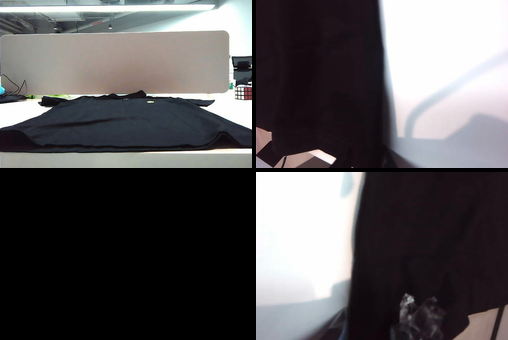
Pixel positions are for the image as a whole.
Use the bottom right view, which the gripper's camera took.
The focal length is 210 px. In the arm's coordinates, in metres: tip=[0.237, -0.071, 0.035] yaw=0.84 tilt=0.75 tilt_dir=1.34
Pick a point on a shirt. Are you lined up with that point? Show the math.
Shirt: pixel (437, 216)
Where the gripper would land if it went straight down: (349, 302)
Gap right in the image ≈ 0.072 m
Gap up in the image ≈ 0.043 m
Image right, in the arm's axes = (cos(yaw), sin(yaw)) = (cos(0.84), sin(0.84)) = (0.667, 0.745)
Image up, in the arm's axes = (-sin(yaw), cos(yaw)) = (-0.745, 0.667)
Move = gap right × image right + gap up × image up = 0.072 × (0.667, 0.745) + 0.043 × (-0.745, 0.667) = (0.016, 0.082) m
Goal = tip + move = (0.237, -0.071) + (0.016, 0.082) = (0.253, 0.011) m
Distance to move = √(0.016² + 0.082²) = 0.084 m
Lined up (within 0.02 m)? 0.084 ≥ 0.02, so no
